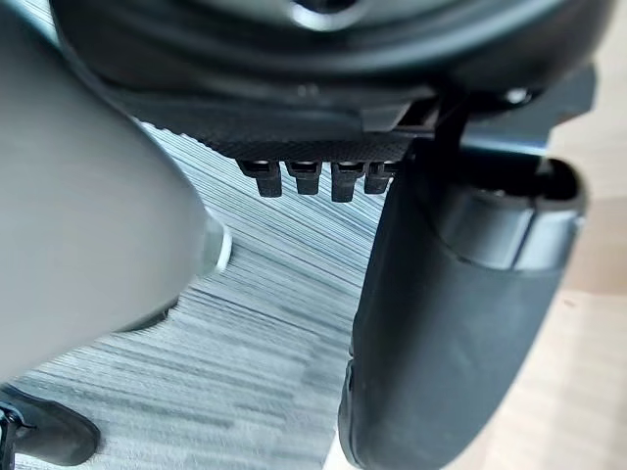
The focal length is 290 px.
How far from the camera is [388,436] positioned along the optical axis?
63mm

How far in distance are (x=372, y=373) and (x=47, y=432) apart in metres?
0.541

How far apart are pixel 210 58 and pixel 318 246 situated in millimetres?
523

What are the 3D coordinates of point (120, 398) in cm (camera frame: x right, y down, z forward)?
(-30.7, 22.2, 43.4)

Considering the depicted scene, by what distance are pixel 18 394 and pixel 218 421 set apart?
27.5 cm

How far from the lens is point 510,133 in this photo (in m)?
0.046

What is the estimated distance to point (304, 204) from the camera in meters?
0.554

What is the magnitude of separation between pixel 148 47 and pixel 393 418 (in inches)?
3.09

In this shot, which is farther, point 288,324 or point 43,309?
point 288,324

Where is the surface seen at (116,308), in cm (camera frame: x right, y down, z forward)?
(-7.3, 2.1, 10.2)

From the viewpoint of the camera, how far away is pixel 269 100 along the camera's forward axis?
0.161 ft

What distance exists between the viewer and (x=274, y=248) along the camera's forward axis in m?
0.530

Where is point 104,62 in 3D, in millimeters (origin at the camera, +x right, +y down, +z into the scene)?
(-35, -29, 45)

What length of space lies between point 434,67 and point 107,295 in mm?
110

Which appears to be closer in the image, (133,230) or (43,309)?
(43,309)

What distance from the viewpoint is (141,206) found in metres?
0.098

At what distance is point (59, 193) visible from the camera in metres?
0.072

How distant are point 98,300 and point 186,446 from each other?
1.666ft

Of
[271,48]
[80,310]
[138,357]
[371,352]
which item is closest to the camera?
[271,48]

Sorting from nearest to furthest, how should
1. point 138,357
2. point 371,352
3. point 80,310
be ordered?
1. point 371,352
2. point 80,310
3. point 138,357

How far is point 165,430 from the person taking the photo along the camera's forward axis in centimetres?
45.8

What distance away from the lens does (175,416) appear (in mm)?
465
